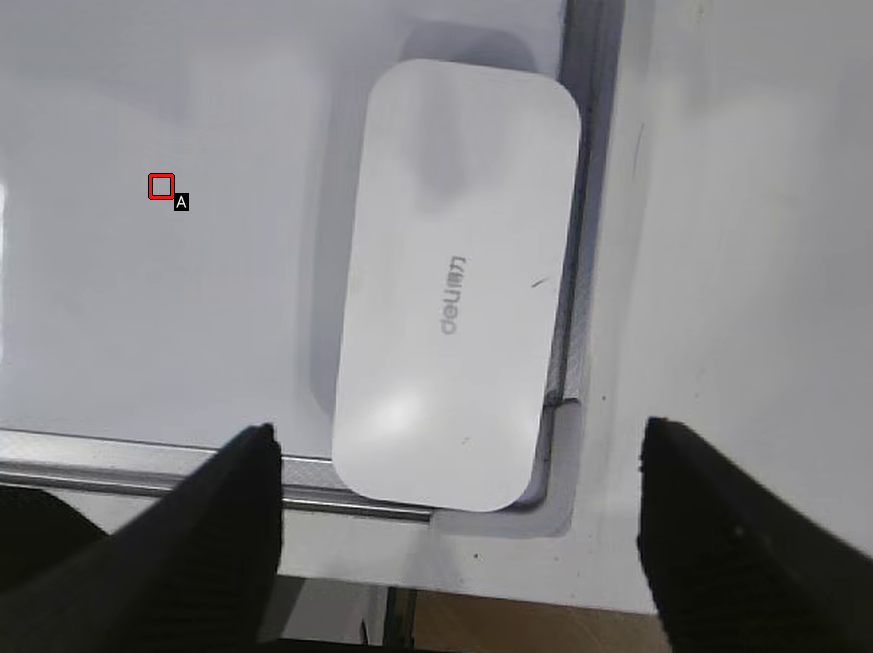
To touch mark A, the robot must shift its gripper 96 millimeters left, 16 millimeters up and 136 millimeters forward.
